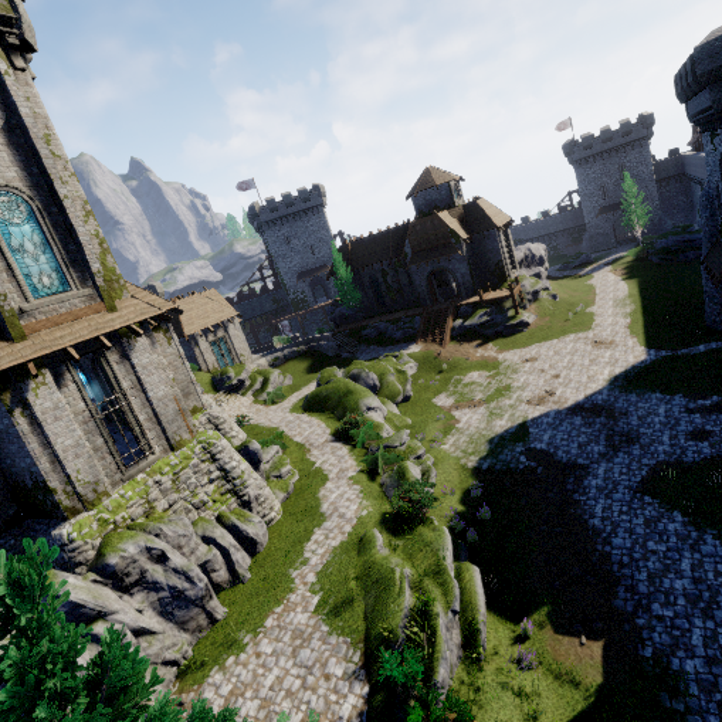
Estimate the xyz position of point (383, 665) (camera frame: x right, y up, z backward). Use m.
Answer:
(0.66, -8.47, -12.87)

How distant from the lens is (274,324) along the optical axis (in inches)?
2687

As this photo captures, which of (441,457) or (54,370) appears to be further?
(441,457)

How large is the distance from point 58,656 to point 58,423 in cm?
1254

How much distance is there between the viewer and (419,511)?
18.7m

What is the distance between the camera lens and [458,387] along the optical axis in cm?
3553

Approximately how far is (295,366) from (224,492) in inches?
1167

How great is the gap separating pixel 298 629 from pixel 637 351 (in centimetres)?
2849

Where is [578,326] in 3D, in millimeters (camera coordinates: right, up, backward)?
(19273, 3077, -39531)

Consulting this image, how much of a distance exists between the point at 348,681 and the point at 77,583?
8.98 metres

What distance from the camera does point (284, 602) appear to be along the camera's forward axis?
16.7 m

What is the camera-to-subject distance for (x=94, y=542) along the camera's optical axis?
1598 cm

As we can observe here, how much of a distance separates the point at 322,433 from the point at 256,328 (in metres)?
43.5

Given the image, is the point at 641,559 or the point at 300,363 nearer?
the point at 641,559

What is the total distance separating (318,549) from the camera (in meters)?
18.9

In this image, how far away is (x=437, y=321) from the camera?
45648 mm

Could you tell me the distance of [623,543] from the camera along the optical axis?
16837 millimetres

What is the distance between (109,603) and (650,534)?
18906mm

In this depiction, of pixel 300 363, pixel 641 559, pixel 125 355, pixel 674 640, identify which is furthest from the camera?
pixel 300 363

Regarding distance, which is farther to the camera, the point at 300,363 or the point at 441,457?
the point at 300,363

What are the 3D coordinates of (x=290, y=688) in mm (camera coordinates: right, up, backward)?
(-2053, -9587, -13669)

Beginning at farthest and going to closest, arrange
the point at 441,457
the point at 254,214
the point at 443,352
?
1. the point at 254,214
2. the point at 443,352
3. the point at 441,457

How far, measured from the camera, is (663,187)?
215 feet
